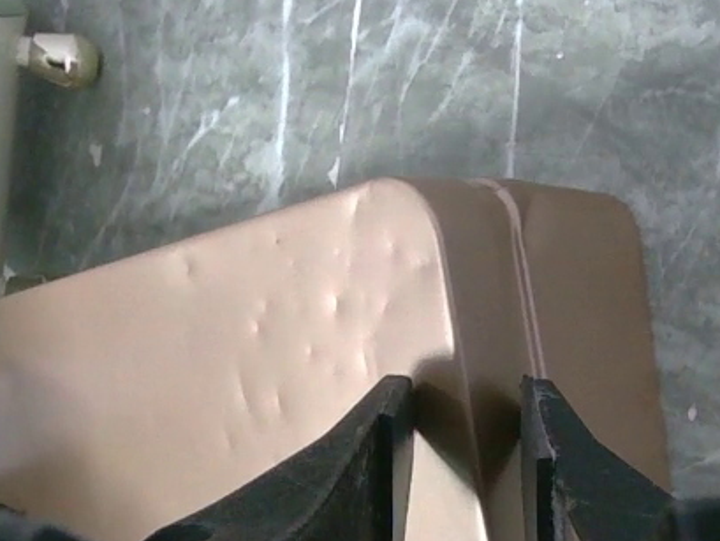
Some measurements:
**Need depth of the surface at (601, 480) from the camera.
Options: 9 centimeters | 15 centimeters**
9 centimeters

**The surface at (118, 363) and the surface at (553, 55): which of them is farther from the lens?
Options: the surface at (118, 363) | the surface at (553, 55)**
the surface at (118, 363)

**distance camera the surface at (243, 369)
Options: 35 centimeters | 19 centimeters**
19 centimeters

**between the surface at (544, 289) and the surface at (379, 474) which is further from camera
Options: the surface at (379, 474) | the surface at (544, 289)**
the surface at (544, 289)

**Can you measure the surface at (544, 289) to the surface at (243, 369)?
Options: 8 centimeters | 12 centimeters | 5 centimeters**
8 centimeters

**Find the distance between the surface at (338, 143) and the camera.
Options: 20 centimeters | 28 centimeters**
28 centimeters

**If you stretched a string from the surface at (338, 143) straight to the surface at (601, 480), how long would it be?
Options: 45 centimeters | 98 centimeters | 20 centimeters**
20 centimeters

